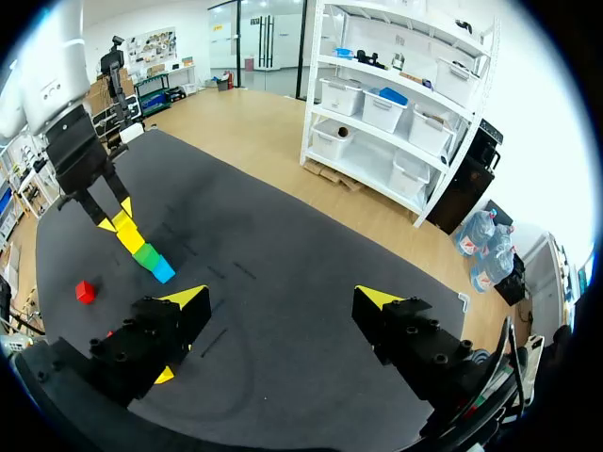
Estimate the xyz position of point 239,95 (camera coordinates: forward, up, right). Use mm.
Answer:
(2912, 2169, -864)

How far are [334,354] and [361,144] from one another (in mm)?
1768

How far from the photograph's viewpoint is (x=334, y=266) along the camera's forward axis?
313mm

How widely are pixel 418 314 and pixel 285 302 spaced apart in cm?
22.9

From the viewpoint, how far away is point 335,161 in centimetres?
147.3

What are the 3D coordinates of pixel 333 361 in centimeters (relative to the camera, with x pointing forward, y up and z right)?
(21.5, -19.1, 5.9)

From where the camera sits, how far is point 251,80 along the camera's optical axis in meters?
3.065

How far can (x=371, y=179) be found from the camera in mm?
1367

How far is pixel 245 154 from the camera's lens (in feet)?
5.675

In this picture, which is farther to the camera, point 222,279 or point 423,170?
point 423,170

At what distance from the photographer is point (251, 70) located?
2907mm

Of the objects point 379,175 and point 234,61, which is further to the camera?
point 234,61

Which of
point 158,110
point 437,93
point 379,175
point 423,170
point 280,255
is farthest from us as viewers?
point 158,110

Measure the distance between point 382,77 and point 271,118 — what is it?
1.520 meters

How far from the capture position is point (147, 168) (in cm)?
46.3

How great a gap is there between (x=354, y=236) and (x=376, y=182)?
1.169 meters

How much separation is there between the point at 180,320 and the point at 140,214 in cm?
40.7

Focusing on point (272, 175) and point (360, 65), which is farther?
point (272, 175)

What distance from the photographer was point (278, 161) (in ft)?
5.545

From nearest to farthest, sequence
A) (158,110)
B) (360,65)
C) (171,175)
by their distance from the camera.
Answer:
(171,175)
(360,65)
(158,110)

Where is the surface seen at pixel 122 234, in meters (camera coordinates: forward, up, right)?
(0.218, -0.023, -0.249)

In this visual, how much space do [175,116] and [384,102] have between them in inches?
110.91

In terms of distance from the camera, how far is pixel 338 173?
1541mm
